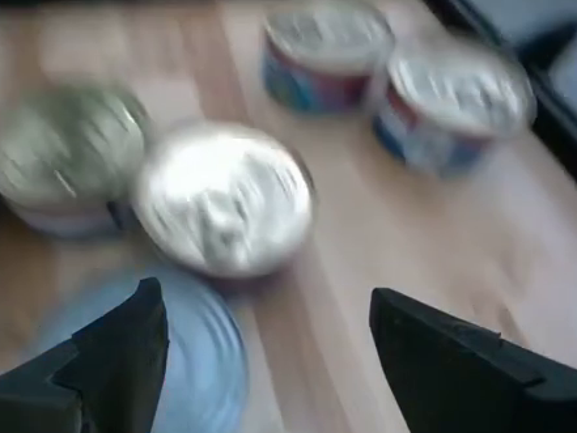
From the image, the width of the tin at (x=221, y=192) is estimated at 8.3 cm.
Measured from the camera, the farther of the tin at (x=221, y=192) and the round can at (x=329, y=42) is the round can.
